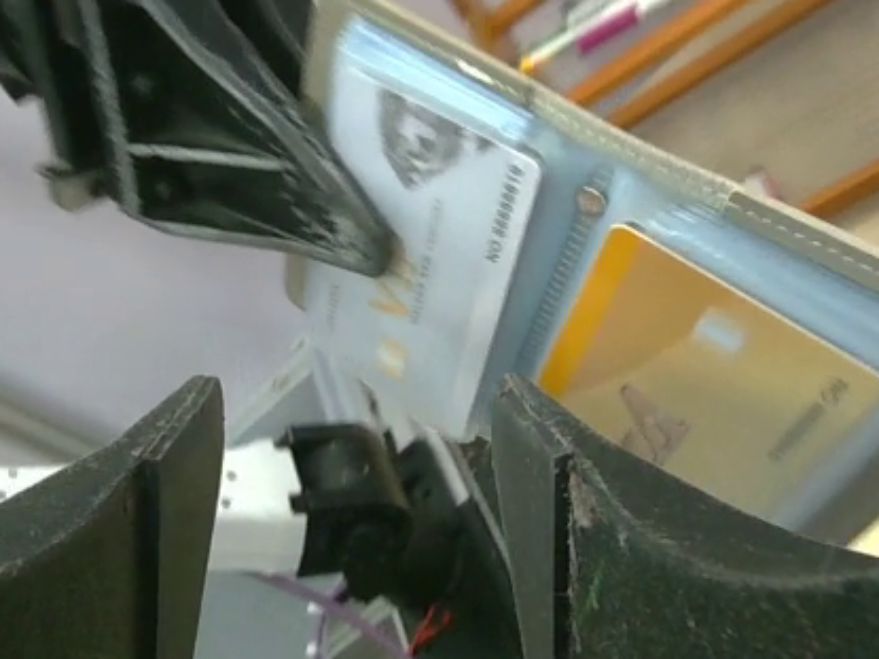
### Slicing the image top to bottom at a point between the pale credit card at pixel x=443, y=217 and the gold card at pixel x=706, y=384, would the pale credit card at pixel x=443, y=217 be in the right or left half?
left

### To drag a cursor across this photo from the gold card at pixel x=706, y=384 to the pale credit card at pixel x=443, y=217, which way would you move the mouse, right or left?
left

